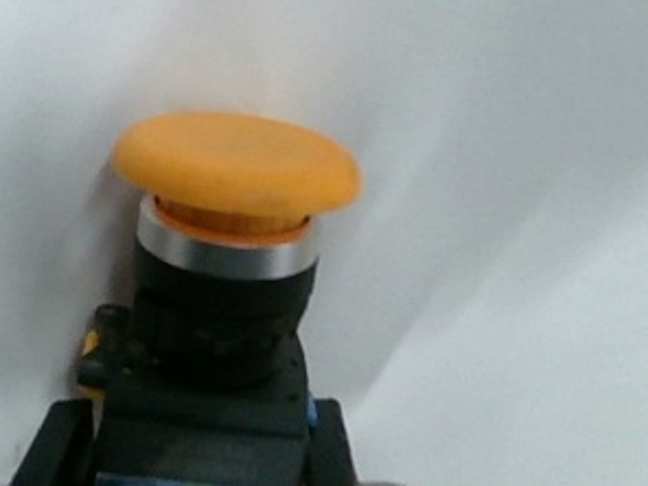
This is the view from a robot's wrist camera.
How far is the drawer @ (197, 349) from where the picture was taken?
no drawer visible

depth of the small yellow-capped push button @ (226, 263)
13.3 cm

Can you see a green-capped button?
no

